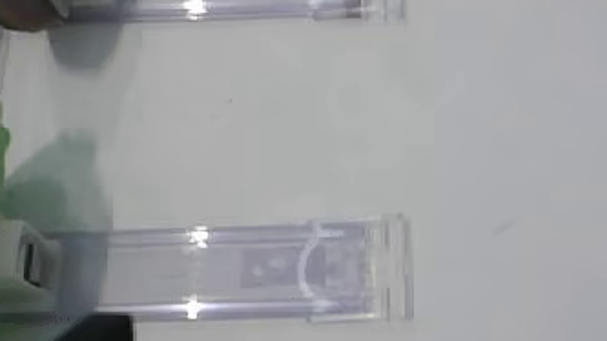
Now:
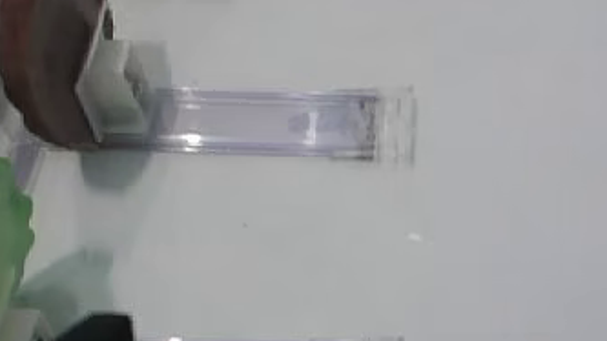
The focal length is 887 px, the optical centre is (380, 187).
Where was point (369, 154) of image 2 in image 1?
[356, 10]
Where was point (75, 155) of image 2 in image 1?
[42, 34]
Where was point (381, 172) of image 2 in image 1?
[371, 30]
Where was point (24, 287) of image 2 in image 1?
[9, 182]
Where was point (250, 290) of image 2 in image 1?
[242, 171]
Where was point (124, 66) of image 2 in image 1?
out of view
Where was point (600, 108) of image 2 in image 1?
out of view
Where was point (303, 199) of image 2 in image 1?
[289, 67]
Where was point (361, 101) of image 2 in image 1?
out of view
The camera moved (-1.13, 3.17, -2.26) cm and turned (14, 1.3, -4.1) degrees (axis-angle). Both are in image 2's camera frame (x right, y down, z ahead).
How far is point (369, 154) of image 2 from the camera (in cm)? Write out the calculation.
Same point in image 1: (356, 10)
Lens distortion: small
With the camera's turn undone = (356, 10) rotated by (-14, -1.3, 4.1) degrees = (341, 227)
Shift in y = 227 - 154 = 73 px
Pixels from centre = 227 - 187 = 40 px
Depth = (focal length · move down - pixels from centre · move ahead) / shift = (887 · 3.17 - 40 · (-2.26)) / 73 = (2811.79 - (-90.4)) / 73 = 2902.19 / 73 = 39.8 cm
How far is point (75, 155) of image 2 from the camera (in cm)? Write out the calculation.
Same point in image 1: (42, 34)
Lens distortion: small
With the camera's turn undone = (42, 34) rotated by (-14, -1.3, 4.1) degrees = (28, 227)
Shift in y = 227 - 155 = 72 px
Pixels from centre = 227 - 187 = 40 px
Depth = (focal length · move down - pixels from centre · move ahead) / shift = (887 · 3.17 - 40 · (-2.26)) / 72 = (2811.79 - (-90.4)) / 72 = 2902.19 / 72 = 40.3 cm
